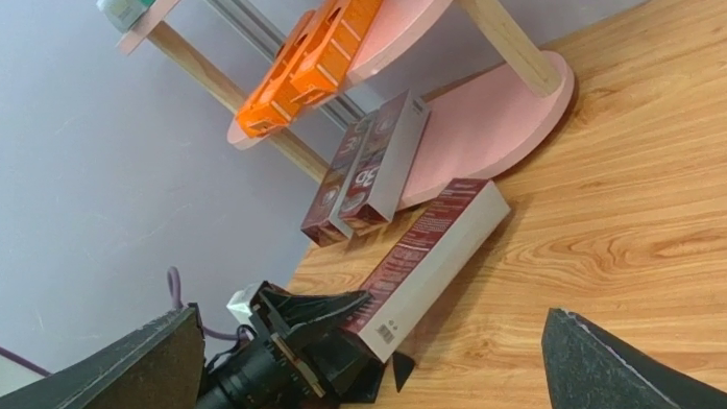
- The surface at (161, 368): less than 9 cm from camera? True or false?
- False.
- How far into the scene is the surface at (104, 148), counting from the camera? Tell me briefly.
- 87.7 cm.
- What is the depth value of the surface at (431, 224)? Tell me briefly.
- About 64.2 cm.
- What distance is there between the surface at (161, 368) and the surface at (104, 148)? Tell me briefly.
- About 81.5 cm, straight-line.
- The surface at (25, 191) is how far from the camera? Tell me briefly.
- Looks like 81.5 cm.
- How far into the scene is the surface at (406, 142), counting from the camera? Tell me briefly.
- It's 82.9 cm away.
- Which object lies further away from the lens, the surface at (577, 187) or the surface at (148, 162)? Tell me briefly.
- That would be the surface at (148, 162).
